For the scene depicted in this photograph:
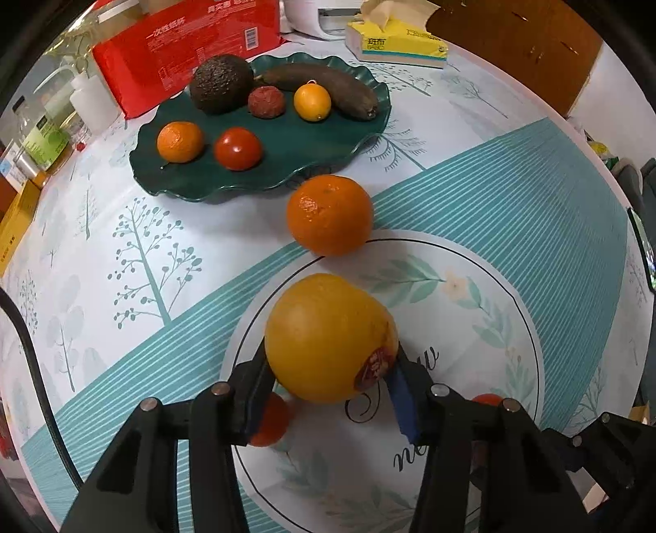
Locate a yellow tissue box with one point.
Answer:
(397, 45)

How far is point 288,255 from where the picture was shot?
147 millimetres

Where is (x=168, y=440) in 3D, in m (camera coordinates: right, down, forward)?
(-0.052, 0.054, 0.058)

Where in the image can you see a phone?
(646,253)

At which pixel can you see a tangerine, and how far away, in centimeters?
(329, 214), 11.7 centimeters

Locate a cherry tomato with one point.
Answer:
[271, 418]

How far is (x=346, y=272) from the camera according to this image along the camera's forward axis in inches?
5.60

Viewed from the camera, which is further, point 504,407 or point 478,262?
point 478,262

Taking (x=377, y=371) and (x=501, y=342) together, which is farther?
(x=501, y=342)

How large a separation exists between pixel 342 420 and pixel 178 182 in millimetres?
187

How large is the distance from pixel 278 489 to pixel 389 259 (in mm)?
147

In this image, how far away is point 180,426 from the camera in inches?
2.41

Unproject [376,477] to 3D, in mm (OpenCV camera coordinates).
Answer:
(27, 106, 101)

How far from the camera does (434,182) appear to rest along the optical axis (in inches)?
6.59

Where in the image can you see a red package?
(185, 49)

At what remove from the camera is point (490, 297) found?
13.6cm

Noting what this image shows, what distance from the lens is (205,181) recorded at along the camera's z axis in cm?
15.2

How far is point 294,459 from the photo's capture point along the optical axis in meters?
0.11

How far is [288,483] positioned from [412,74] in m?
0.43

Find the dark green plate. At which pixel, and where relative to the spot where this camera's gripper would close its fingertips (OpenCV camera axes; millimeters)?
(287,164), offset (-26, -111, 27)

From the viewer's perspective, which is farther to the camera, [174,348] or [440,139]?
[440,139]

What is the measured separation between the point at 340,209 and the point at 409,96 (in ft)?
0.70

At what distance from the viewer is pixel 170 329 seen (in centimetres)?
13.0
